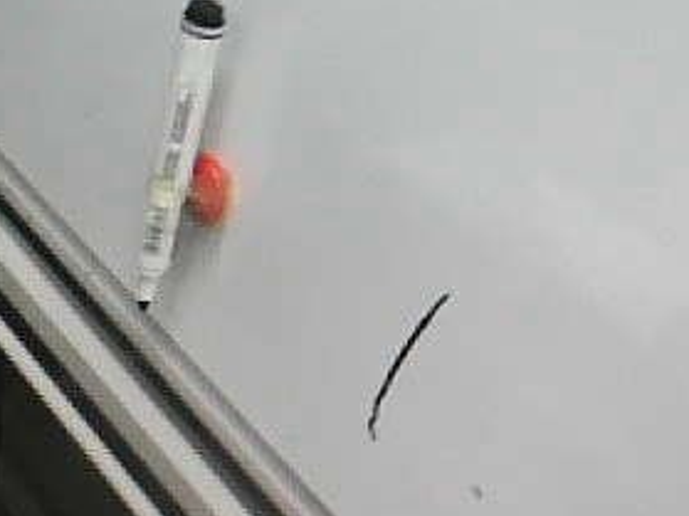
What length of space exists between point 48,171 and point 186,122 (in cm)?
14.4

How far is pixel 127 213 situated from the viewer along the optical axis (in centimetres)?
51.8

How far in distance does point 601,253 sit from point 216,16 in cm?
15.8

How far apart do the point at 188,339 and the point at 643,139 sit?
0.240 meters

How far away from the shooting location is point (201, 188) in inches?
17.97

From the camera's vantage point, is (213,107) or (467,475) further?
(213,107)

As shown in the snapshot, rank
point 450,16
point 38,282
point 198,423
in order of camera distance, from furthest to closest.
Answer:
1. point 38,282
2. point 198,423
3. point 450,16

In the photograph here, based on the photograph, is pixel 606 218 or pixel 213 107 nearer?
pixel 606 218

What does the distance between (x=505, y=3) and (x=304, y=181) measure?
0.355 feet

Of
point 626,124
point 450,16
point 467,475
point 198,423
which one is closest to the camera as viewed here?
point 626,124

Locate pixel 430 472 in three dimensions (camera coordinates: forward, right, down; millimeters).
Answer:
(414, 30, 74)

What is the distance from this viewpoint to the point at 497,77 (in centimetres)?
35.8

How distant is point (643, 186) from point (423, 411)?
12.0 cm

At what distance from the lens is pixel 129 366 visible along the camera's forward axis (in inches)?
22.13

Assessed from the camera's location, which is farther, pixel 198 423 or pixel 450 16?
pixel 198 423

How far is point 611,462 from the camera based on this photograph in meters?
0.356

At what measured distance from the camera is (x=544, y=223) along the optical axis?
0.356 metres

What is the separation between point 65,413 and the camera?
1.993 feet

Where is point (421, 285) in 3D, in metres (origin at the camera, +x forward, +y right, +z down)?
(0.398, 0.025, 0.009)

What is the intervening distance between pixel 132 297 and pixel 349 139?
6.60 inches

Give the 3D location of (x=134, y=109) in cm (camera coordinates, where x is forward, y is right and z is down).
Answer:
(49.5, -8.5, -6.0)

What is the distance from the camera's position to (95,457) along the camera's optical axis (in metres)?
0.594

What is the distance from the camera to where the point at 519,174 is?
35.9 cm
